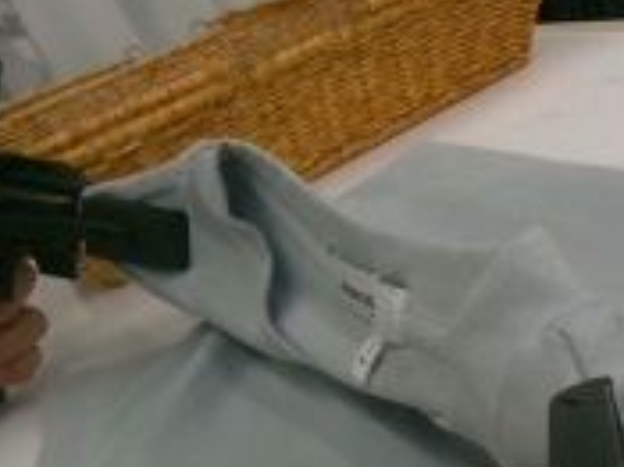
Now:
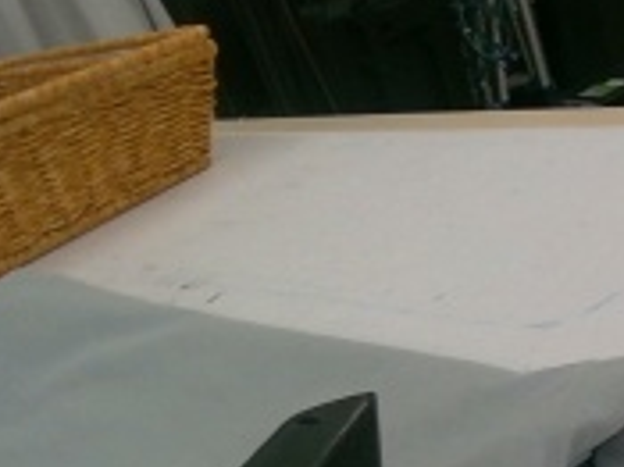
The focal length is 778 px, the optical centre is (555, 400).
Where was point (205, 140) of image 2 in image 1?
[528, 37]
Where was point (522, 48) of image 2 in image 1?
out of view
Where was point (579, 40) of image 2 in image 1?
out of view
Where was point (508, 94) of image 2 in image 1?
out of view
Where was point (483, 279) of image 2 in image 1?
out of view
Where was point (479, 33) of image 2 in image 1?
out of view
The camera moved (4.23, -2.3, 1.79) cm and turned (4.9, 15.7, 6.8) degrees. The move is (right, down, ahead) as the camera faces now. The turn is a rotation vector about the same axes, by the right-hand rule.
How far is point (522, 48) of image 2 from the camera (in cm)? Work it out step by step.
Match in image 1: out of view, so can't triangulate
Depth by eye ≈ 235.5 cm
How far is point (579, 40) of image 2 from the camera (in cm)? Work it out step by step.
Match in image 1: out of view, so can't triangulate
Depth by eye ≈ 236.9 cm
